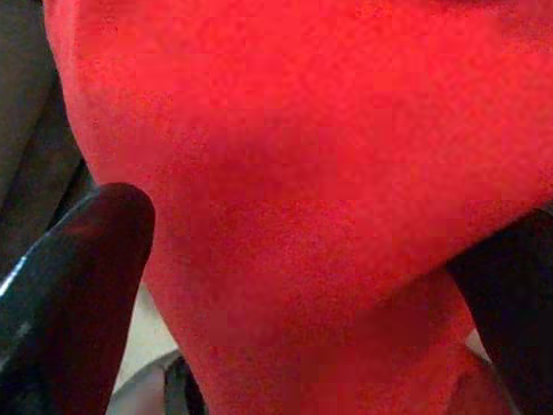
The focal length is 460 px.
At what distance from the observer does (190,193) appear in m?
0.098

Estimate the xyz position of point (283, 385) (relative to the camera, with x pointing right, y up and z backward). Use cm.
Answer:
(0.2, -3.8, -10.1)

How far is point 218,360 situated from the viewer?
0.346ft

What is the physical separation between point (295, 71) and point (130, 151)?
0.156 ft

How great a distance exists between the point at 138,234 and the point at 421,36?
0.059 metres

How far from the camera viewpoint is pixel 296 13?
0.276 ft

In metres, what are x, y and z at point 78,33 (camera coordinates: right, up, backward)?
(-0.051, 0.045, -0.116)

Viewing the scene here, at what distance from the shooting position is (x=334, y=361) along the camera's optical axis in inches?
3.77

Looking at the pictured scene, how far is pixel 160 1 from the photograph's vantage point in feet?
0.322

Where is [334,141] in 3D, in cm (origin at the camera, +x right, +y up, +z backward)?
(1.0, 1.1, -7.8)

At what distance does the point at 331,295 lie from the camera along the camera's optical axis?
0.267 feet

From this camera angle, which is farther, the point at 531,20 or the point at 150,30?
the point at 150,30

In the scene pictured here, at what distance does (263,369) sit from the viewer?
0.329 ft

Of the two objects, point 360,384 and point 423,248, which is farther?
point 360,384

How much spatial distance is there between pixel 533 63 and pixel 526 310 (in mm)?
36

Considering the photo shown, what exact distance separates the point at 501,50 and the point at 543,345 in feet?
0.143

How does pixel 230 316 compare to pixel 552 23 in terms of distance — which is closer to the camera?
pixel 552 23

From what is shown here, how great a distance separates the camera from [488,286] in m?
0.073

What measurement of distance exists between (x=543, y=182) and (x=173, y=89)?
0.234 feet

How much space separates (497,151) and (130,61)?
8.0 cm

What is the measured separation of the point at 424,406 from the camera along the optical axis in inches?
4.52
